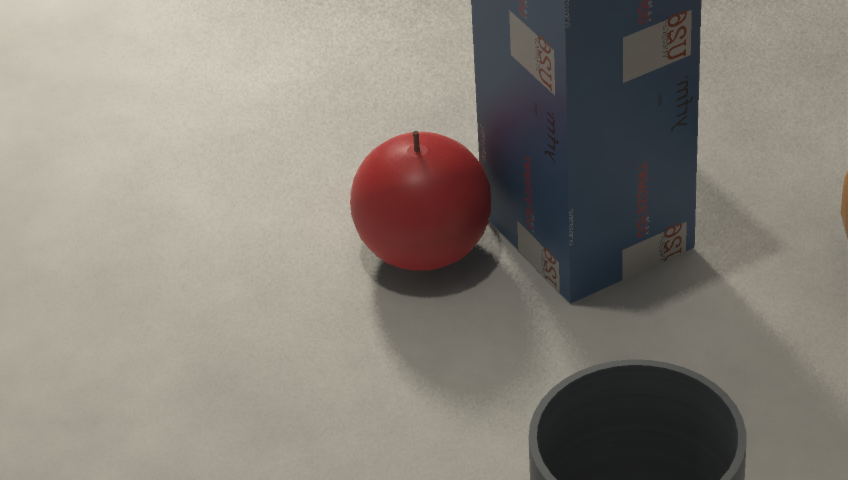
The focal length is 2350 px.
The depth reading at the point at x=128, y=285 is 106.2 cm.
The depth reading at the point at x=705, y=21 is 119.0 cm.
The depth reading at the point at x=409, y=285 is 105.2 cm.
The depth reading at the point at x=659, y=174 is 101.8 cm.
